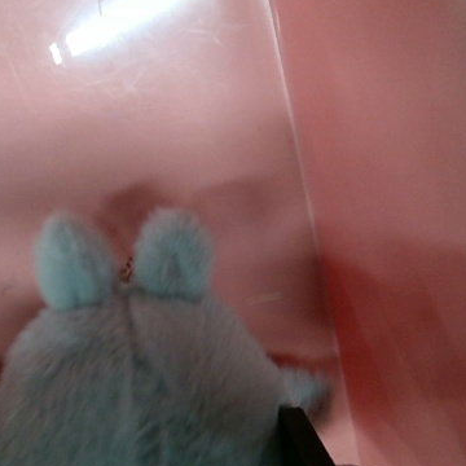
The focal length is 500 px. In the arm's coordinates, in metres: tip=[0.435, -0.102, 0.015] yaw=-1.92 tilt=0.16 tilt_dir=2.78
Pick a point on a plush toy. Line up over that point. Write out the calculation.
Plush toy: at (128, 414)
Going straight down, the gripper lands at: (129, 418)
Error right in the picture ≈ 0.002 m
Error up in the picture ≈ 0.023 m
Picture right, in the arm's axes = (cos(yaw), sin(yaw)) = (cos(-1.92), sin(-1.92)) = (-0.342, -0.940)
Picture up, in the arm's axes = (-sin(yaw), cos(yaw)) = (0.940, -0.342)
Move = error right · picture right + error up · picture up = 0.002 · (-0.342, -0.940) + 0.023 · (0.940, -0.342) = (0.021, -0.010) m
Goal = tip + move = (0.435, -0.102) + (0.021, -0.010) = (0.456, -0.112) m
Distance to move = √(0.021² + (-0.010)²) = 0.023 m
Already lined up (within 0.02 m)? 0.023 ≥ 0.02, so no
